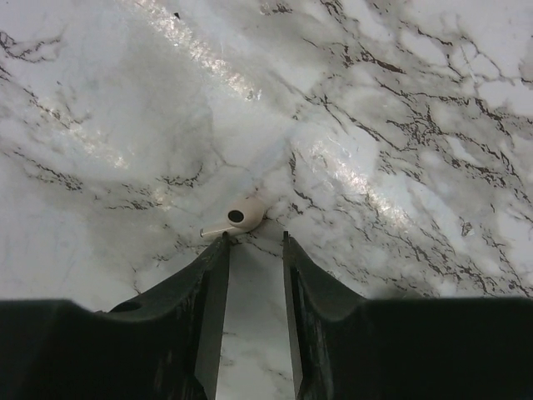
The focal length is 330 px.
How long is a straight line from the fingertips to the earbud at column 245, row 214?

The gap between the jaw tips and the earbud at column 245, row 214 is about 1.7 cm.

